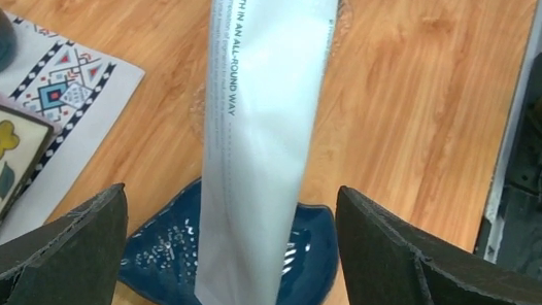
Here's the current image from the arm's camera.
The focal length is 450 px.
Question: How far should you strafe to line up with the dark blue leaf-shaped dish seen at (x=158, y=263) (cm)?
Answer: left by 6.9

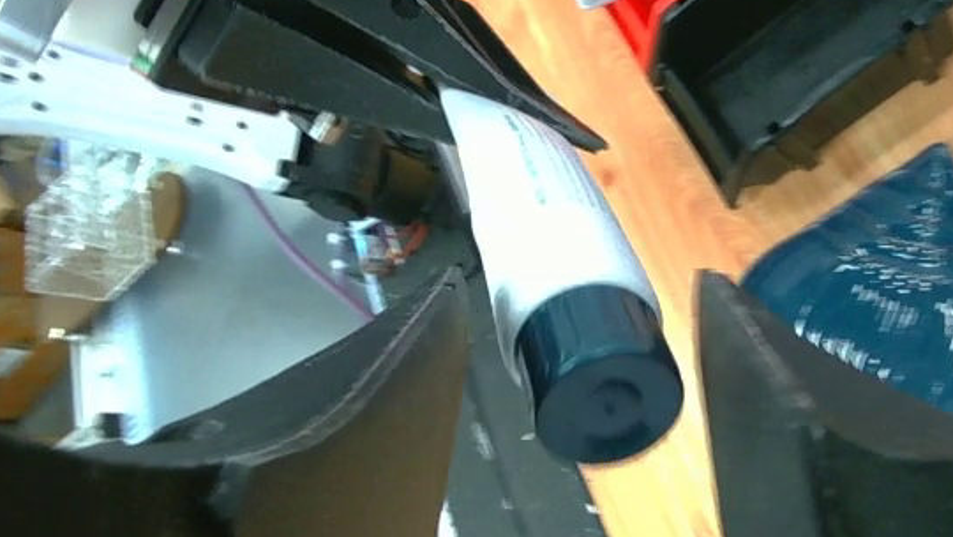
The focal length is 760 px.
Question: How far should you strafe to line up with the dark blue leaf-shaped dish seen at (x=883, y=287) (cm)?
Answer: right by 17.8

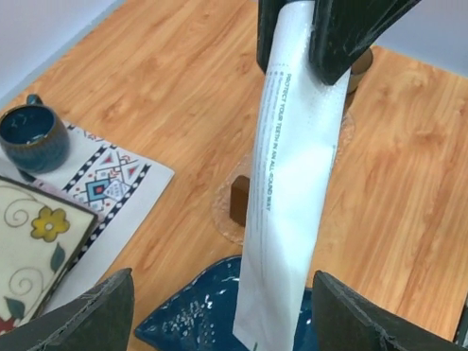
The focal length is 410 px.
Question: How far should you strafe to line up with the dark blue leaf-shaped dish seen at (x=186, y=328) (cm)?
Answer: left by 4.2

